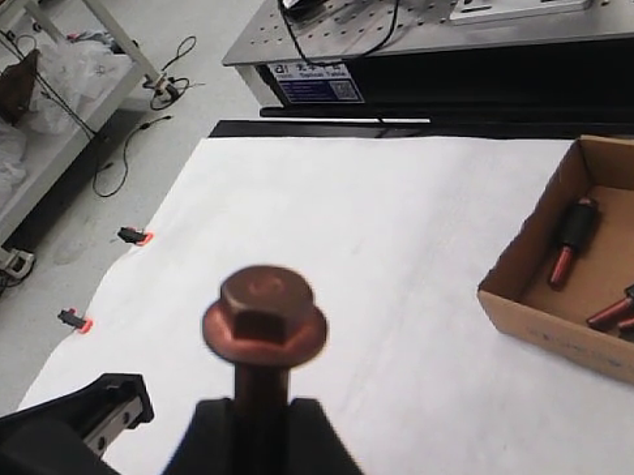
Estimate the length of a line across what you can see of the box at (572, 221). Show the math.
Real size: about 15.8 cm
Edge pixels: (572, 146), (572, 360)
Size in the image = 360 - 146 = 214 px
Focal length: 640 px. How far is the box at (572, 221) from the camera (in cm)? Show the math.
Depth = focal length * real size / size in the image = 640 * 15.8 / 214 = 47.3 cm
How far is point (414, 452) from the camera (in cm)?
45.4
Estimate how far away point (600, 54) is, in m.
0.53
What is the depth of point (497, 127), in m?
0.60
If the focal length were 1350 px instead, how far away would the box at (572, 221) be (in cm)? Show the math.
Depth = focal length * real size / size in the image = 1350 * 15.8 / 214 = 99.7 cm
